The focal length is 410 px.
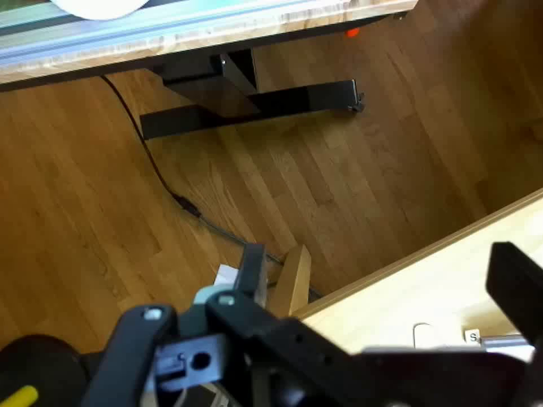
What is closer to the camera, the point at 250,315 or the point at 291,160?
the point at 250,315

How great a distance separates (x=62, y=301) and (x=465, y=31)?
61.04 inches

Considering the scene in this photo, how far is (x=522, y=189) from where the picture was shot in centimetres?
122.1

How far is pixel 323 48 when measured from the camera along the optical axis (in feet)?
4.127

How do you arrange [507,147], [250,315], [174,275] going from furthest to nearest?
[174,275] > [507,147] > [250,315]

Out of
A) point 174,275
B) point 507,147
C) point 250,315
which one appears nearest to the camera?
point 250,315

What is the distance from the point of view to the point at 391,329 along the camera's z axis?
55.8cm

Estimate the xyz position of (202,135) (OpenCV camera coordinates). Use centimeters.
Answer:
(-21.7, -21.3, 133.1)

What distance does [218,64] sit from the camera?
64.1cm

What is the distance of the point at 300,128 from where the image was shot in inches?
50.72

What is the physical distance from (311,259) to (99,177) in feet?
2.420

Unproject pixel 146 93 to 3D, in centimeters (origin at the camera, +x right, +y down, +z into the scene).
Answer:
(-38.5, -34.2, 132.4)

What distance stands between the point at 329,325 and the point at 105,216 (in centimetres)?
104.9

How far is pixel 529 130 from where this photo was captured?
1.204m

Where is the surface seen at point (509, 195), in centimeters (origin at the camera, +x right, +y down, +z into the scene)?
(73.2, -2.5, 122.7)

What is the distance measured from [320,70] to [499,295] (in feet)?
3.955

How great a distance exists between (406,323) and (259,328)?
0.513 m

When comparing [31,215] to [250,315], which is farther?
[31,215]

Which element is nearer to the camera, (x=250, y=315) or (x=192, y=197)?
(x=250, y=315)

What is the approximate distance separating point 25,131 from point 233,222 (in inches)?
29.07

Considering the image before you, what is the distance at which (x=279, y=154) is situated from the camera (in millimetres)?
1304

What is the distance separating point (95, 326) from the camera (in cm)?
143.9

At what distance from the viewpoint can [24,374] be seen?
1438mm
